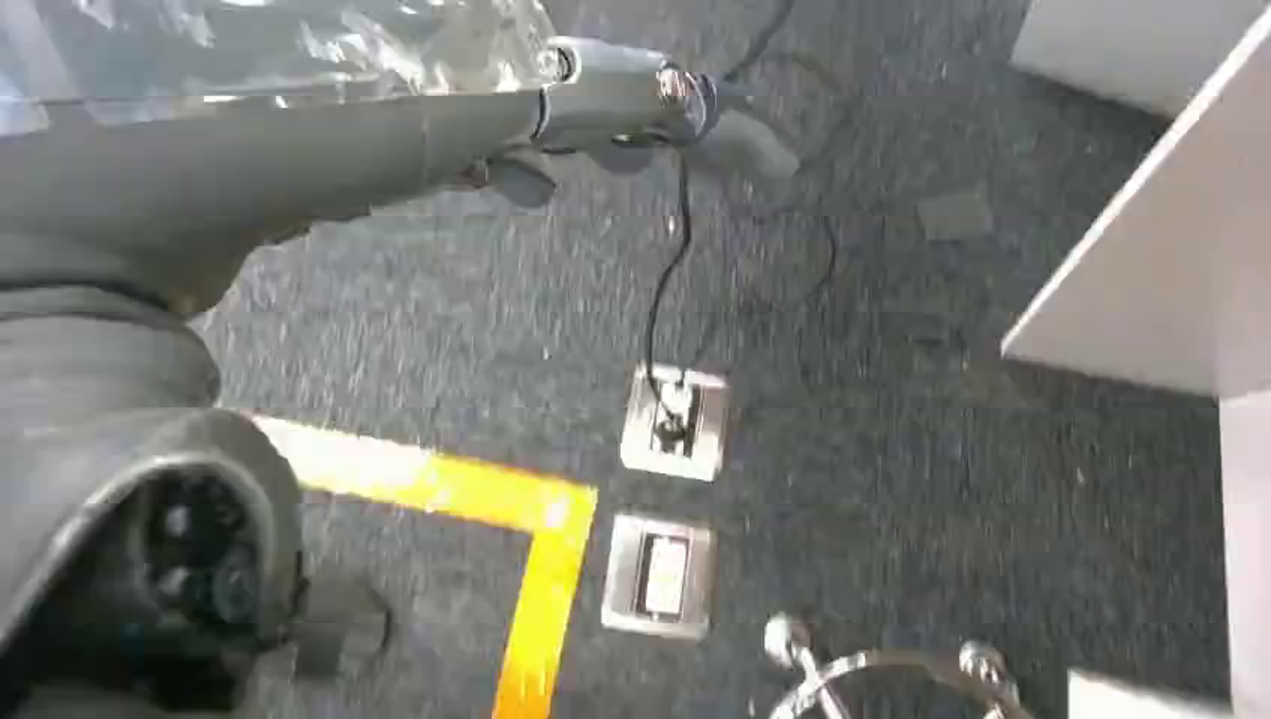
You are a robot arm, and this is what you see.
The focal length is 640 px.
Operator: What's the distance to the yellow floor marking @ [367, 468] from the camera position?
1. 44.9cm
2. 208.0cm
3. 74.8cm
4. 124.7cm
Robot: 3. 74.8cm
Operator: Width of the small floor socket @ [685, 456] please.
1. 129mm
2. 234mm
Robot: 1. 129mm
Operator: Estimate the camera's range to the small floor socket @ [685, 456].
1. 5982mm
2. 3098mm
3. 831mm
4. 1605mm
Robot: 3. 831mm
